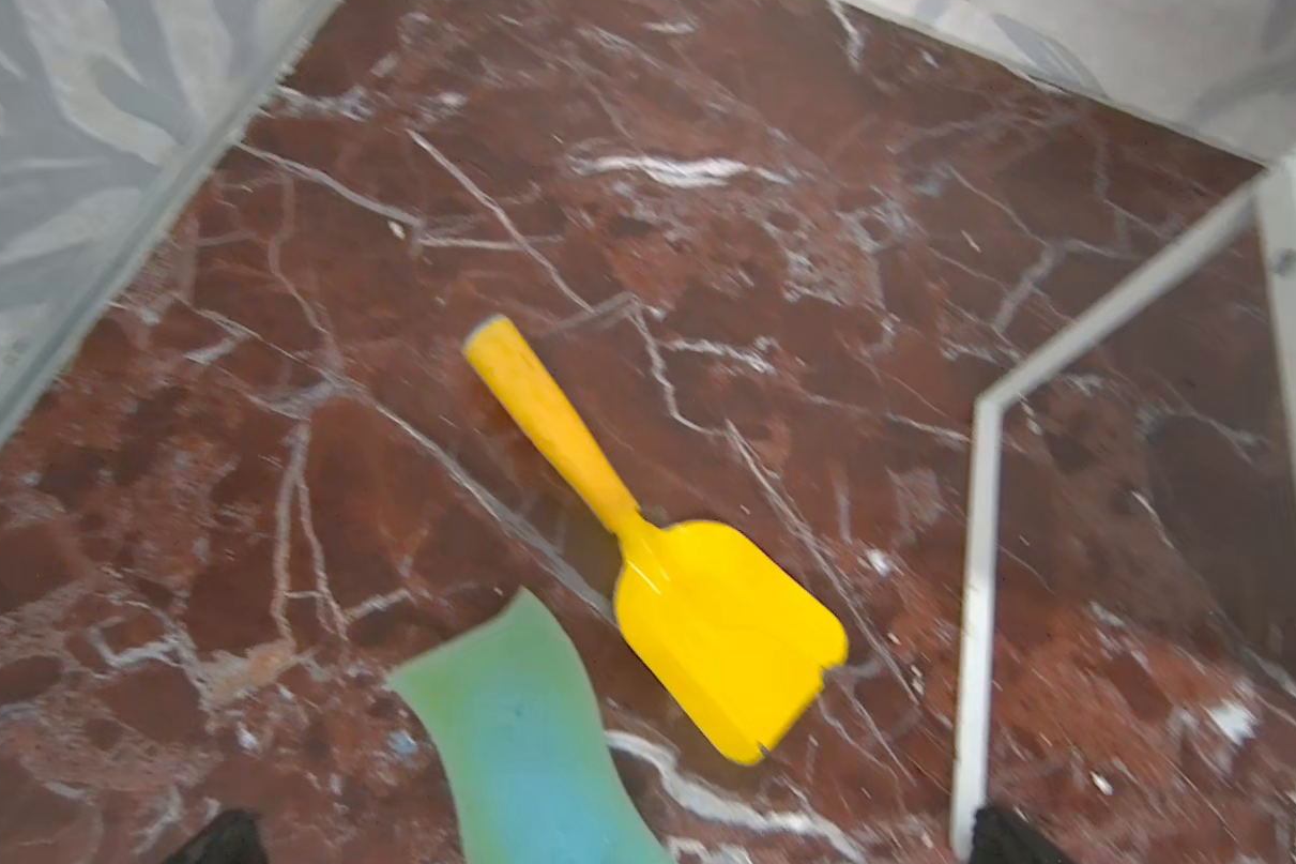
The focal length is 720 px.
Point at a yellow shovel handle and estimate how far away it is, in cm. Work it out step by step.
Position in the image: (500, 352)
Edge pixels: (479, 327), (632, 524)
Span in the image = √((632 − 479)² + (524 − 327)²) = 249 px
Actual span ≈ 10.3 cm
Distance = focal length × actual span ÷ span in the image = 720 × 10.3 ÷ 249 = 29.8 cm
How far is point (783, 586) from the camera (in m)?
0.30
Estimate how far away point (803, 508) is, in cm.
34.0
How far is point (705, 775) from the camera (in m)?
0.29
